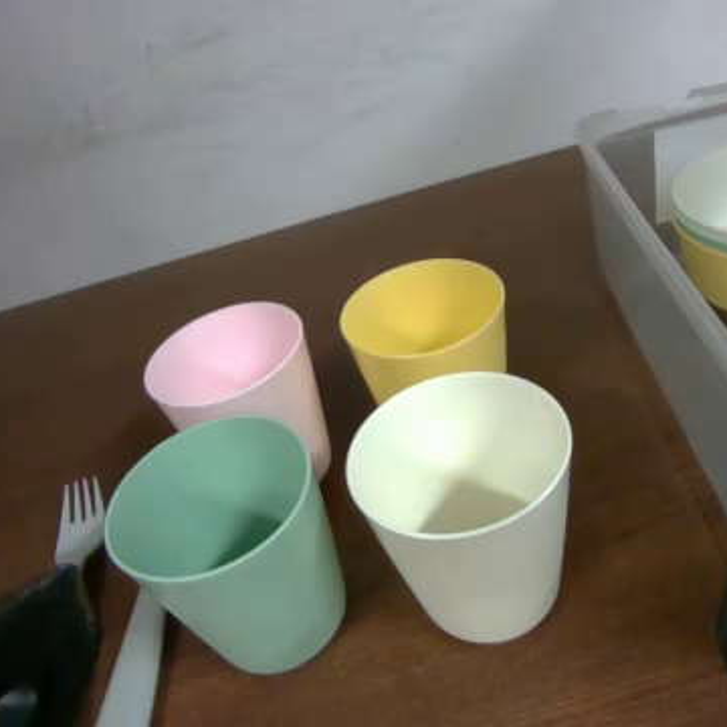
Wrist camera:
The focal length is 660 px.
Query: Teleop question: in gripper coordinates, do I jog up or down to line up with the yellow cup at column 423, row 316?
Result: Move the gripper down.
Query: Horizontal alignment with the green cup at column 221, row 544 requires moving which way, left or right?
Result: Left, as far as I can tell.
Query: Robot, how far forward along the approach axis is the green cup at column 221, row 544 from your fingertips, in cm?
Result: It's 15.5 cm.
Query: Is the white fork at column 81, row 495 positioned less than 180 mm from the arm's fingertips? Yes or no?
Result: No.
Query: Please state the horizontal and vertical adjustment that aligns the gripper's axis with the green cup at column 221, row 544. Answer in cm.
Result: In the gripper's frame, pointing the fingers straight at the green cup at column 221, row 544 calls for a shift of 8.6 cm left and 12.7 cm down.
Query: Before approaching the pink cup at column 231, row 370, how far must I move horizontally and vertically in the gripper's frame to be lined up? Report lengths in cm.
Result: In gripper coordinates, pointing the fingers straight at the pink cup at column 231, row 370 calls for a shift of 9.6 cm left and 8.0 cm down.
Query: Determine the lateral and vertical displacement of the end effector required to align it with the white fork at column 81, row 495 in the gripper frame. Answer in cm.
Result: It's 19.1 cm left and 16.0 cm down in the gripper's frame.
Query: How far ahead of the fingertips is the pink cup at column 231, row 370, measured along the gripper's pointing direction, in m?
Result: Still 0.234 m.
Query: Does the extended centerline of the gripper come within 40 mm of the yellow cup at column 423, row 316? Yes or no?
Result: No.
